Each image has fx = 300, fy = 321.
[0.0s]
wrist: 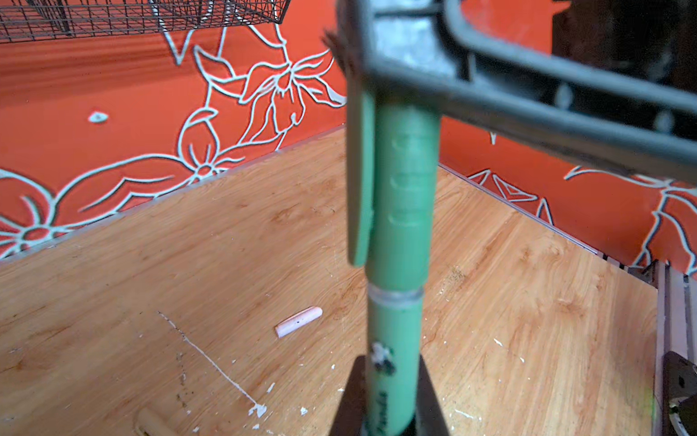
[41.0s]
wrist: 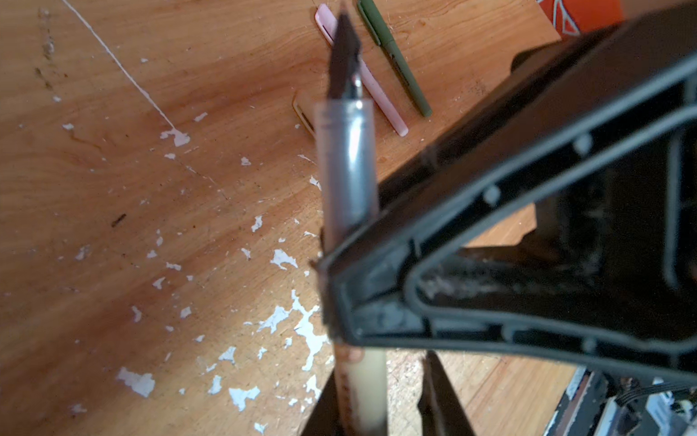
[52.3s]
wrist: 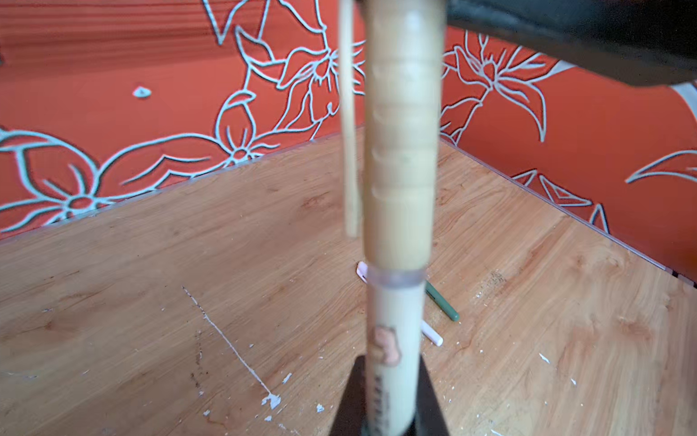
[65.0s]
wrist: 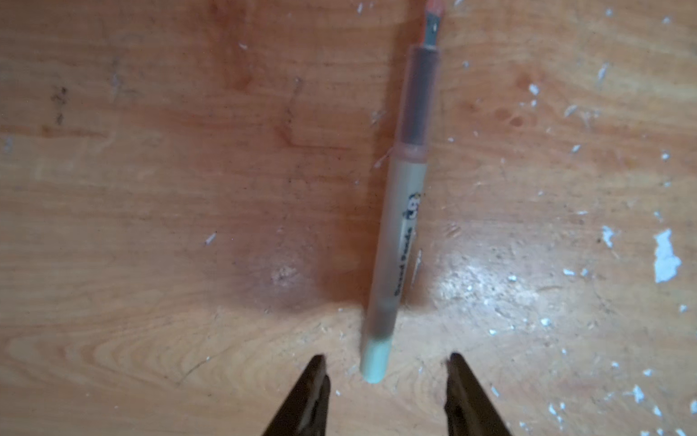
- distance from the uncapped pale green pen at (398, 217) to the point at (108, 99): 99 millimetres.
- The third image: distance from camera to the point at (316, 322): 366 millimetres.
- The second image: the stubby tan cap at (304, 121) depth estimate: 255 millimetres.
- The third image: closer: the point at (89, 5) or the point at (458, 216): The point at (89, 5).
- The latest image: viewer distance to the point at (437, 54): 86 millimetres.
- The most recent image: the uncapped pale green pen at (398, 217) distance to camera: 96 millimetres.
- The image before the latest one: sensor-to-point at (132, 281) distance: 397 millimetres.
